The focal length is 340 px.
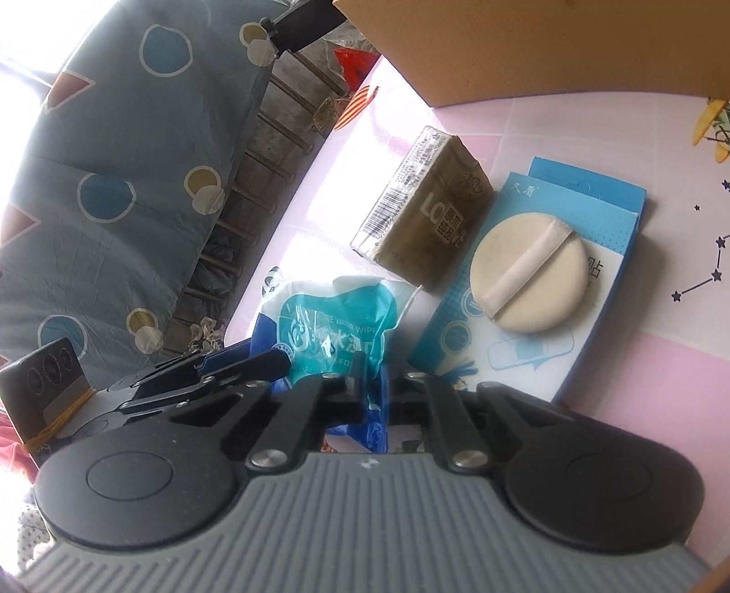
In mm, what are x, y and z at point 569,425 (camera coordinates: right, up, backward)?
(44, -31, -63)

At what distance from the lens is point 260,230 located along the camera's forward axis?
152.5 cm

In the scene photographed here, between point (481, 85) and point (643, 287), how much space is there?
18.3 cm

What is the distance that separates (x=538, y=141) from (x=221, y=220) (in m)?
1.428

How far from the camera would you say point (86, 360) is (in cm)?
114.3

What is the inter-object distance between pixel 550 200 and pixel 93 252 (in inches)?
57.55

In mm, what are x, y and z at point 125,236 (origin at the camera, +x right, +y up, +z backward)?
(-966, 204, -1074)

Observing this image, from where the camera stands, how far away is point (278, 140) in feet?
4.589

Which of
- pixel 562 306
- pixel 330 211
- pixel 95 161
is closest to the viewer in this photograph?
pixel 562 306

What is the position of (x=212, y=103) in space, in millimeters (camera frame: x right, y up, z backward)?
(-619, 721, -1084)

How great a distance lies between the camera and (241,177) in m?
1.366

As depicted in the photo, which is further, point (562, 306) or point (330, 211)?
point (330, 211)

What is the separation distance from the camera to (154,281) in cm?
123.1

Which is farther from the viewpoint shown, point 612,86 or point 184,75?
point 184,75

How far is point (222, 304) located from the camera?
1.520m

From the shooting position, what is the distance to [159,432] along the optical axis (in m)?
0.059

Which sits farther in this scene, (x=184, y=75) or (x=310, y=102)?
(x=310, y=102)

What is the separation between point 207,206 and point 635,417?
1.448 m

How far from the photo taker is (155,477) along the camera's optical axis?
0.046 metres

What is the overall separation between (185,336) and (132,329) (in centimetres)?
30.2

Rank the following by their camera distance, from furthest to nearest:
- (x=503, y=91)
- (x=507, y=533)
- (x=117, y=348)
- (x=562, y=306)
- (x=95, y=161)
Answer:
1. (x=117, y=348)
2. (x=95, y=161)
3. (x=503, y=91)
4. (x=562, y=306)
5. (x=507, y=533)

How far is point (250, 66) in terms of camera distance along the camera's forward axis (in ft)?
3.623

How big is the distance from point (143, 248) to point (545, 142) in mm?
1406
